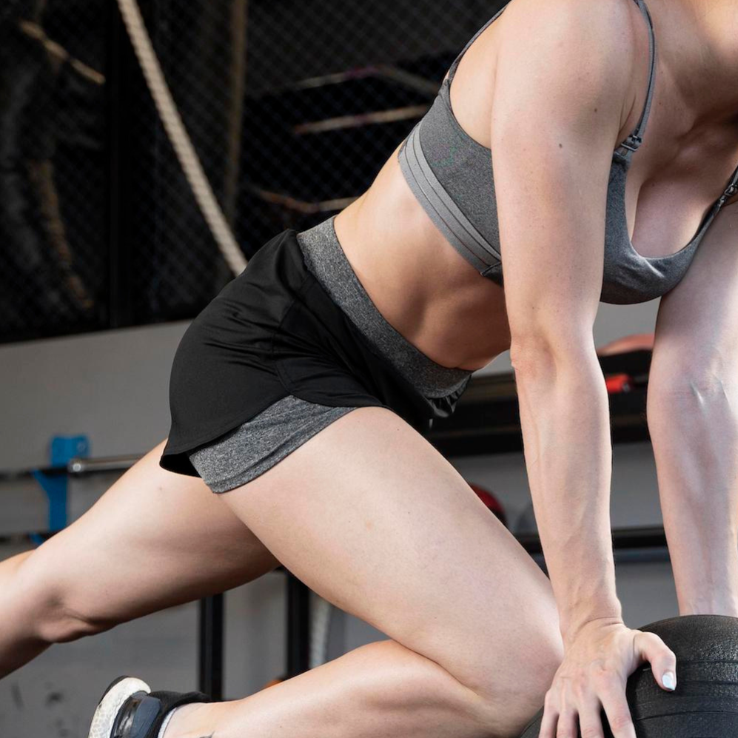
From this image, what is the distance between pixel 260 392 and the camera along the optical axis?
159 cm

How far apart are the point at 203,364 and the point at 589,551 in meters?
0.50

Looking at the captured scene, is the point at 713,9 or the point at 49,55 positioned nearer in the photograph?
the point at 713,9

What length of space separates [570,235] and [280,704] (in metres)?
0.55

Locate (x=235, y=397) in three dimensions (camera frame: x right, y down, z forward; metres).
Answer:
(-0.13, 0.03, 1.60)

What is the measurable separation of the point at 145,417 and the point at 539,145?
3698 mm

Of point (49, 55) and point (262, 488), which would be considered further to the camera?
point (49, 55)

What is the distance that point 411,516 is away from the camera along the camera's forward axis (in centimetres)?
149

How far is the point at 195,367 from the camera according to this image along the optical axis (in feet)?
5.45

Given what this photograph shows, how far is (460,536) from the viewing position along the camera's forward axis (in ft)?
4.88

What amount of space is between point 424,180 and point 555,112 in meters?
0.23

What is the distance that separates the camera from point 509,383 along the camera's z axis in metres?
3.86

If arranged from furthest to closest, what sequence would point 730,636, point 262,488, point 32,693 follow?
point 32,693 > point 262,488 > point 730,636

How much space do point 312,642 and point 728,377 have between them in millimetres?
2634

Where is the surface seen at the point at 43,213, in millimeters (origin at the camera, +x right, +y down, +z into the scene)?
(-1060, -507, 5386)

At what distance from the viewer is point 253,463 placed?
156 centimetres

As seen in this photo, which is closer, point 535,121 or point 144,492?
point 535,121

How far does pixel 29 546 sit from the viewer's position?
501 cm

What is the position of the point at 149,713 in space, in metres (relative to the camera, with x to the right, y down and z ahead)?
(-0.22, 0.35, 1.67)

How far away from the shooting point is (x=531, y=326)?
4.50 ft

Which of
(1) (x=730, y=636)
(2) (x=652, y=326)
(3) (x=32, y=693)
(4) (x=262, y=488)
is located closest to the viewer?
(1) (x=730, y=636)

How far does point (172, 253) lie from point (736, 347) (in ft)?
11.9

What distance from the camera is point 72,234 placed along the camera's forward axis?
229 inches
